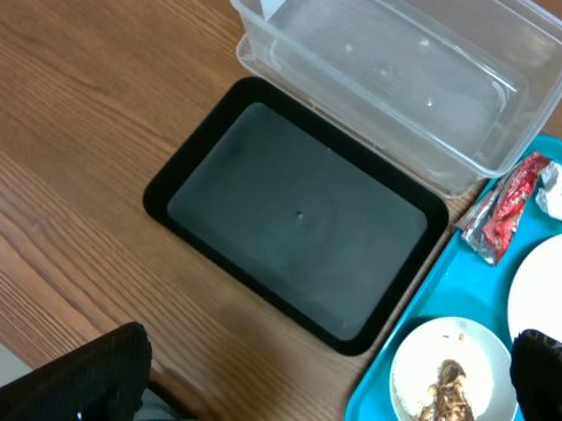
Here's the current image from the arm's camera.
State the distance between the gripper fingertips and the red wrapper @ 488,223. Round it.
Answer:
35 cm in a straight line.
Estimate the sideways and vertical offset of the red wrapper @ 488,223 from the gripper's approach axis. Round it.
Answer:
Go 16 cm right and 12 cm down.
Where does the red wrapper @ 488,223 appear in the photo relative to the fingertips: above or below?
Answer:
In the photo, the red wrapper @ 488,223 is above the fingertips.
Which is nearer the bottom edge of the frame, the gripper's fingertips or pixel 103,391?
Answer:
Pixel 103,391 is nearer the bottom of the frame than the gripper's fingertips.
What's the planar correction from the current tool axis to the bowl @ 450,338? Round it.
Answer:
It's 12 cm right and 21 cm down in the gripper's frame.
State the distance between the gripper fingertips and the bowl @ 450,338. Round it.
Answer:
33 cm in a straight line.
